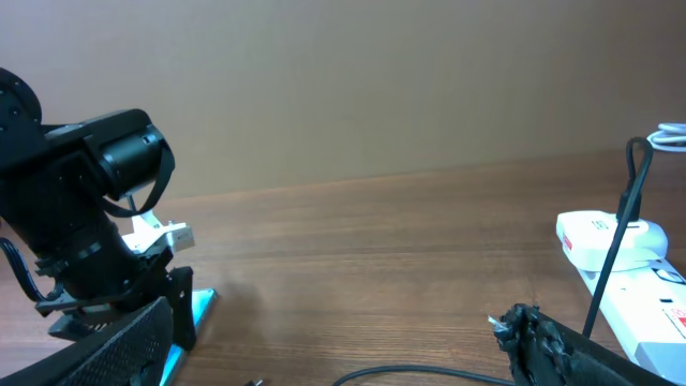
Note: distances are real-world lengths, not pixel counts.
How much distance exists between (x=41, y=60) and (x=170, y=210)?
1.235ft

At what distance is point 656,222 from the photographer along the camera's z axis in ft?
1.23

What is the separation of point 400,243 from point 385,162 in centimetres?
22.3

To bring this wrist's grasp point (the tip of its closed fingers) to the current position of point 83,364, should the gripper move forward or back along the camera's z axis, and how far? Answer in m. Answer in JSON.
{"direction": "back", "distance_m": 0.032}

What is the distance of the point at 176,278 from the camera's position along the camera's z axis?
0.32 m

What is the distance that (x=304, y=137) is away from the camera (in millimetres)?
631

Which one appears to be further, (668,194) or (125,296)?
(668,194)

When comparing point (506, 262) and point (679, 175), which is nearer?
point (506, 262)

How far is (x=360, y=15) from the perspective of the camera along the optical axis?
52.3 cm

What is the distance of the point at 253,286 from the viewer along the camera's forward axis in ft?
1.36

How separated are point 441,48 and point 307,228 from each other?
0.34 m

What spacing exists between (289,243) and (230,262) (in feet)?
0.27

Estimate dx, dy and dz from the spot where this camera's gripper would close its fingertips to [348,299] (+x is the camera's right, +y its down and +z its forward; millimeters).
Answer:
(10, 78, 269)

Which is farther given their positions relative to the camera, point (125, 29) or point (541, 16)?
point (125, 29)

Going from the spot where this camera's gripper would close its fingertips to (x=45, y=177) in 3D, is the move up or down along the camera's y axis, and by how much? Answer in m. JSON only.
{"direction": "up", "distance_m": 0.045}

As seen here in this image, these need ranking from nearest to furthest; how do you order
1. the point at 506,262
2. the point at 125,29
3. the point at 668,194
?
the point at 506,262 → the point at 668,194 → the point at 125,29

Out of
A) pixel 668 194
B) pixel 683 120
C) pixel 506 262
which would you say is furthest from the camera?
pixel 683 120

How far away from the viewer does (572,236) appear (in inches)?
12.04

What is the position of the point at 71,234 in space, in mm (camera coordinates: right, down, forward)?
(-204, 32, 262)

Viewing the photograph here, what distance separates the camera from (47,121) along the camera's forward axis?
0.73m

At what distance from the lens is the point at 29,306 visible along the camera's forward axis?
0.48m

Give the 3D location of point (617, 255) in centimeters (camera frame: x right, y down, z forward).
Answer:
(23.2, 5.3, 28.6)

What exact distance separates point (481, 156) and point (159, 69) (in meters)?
0.59

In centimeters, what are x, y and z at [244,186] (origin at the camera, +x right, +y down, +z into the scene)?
(-19.2, -1.2, 70.4)

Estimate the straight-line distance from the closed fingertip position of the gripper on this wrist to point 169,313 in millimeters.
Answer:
47

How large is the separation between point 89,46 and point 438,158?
2.174 ft

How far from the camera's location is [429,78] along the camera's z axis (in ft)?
1.79
